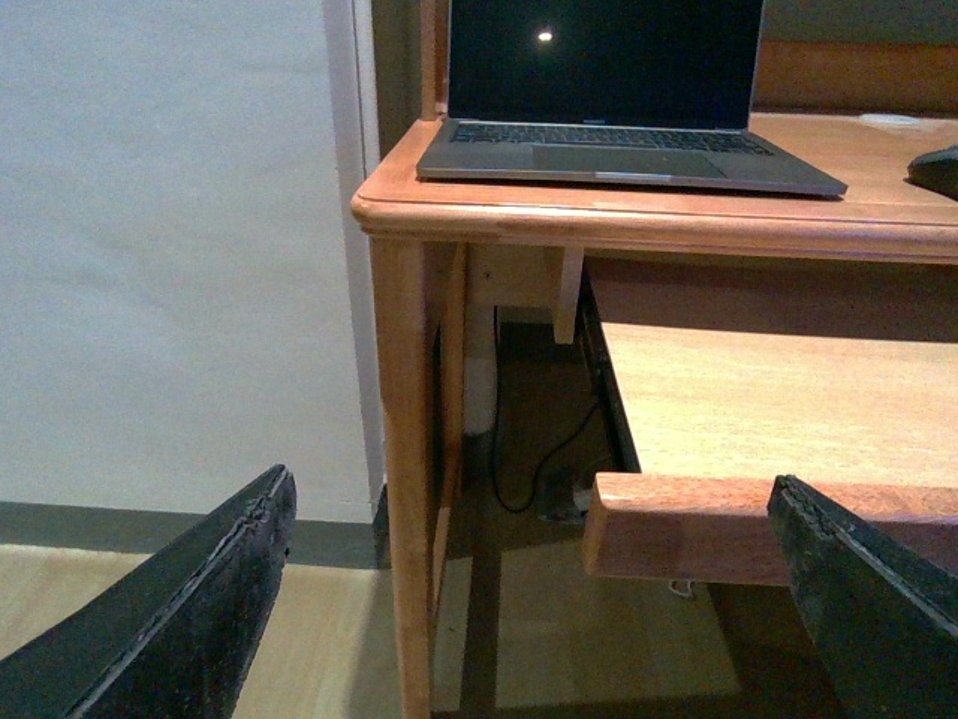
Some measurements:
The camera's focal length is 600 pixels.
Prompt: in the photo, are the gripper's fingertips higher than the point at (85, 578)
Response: Yes.

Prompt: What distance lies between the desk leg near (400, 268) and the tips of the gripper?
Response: About 32.7cm from the desk leg near (400, 268).

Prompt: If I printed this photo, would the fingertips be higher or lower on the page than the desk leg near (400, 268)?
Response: In the photo, the fingertips appear lower than the desk leg near (400, 268).

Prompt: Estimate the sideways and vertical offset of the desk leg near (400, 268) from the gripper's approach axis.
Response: Move 6.1cm to the left and 7.7cm down.

